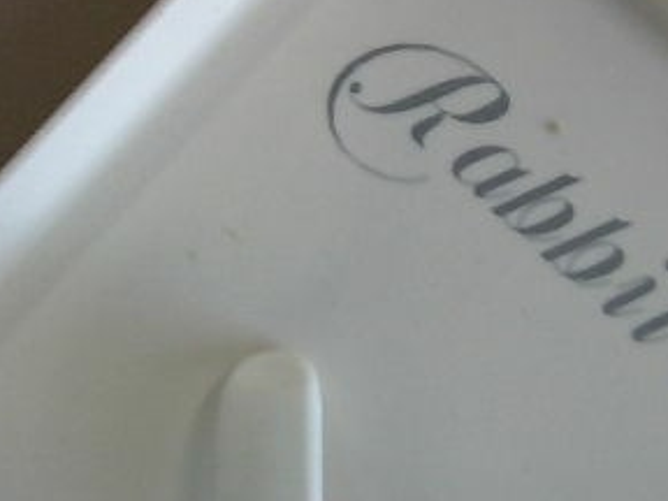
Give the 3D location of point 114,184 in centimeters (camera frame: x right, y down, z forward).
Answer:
(-3.9, -1.2, 19.1)

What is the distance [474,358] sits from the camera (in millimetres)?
187

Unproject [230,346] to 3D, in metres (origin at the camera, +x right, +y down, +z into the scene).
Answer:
(-0.018, 0.017, 0.190)

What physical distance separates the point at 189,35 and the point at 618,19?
75 mm

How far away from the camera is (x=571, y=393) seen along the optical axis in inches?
7.31

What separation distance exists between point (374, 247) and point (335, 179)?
14 mm

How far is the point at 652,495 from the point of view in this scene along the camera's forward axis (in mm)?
184

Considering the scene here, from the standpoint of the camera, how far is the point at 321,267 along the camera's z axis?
0.620 ft

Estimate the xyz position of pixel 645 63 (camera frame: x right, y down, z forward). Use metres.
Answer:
(0.055, -0.033, 0.185)

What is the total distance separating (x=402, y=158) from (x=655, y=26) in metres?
0.050

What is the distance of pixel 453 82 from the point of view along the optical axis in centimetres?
18.8

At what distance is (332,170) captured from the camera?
189mm

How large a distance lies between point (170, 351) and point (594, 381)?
74 millimetres

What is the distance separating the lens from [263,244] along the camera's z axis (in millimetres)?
190

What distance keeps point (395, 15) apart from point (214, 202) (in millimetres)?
46

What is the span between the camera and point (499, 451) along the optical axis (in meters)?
0.186

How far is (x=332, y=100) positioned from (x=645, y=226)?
59 mm

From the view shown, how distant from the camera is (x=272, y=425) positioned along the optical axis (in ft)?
0.621
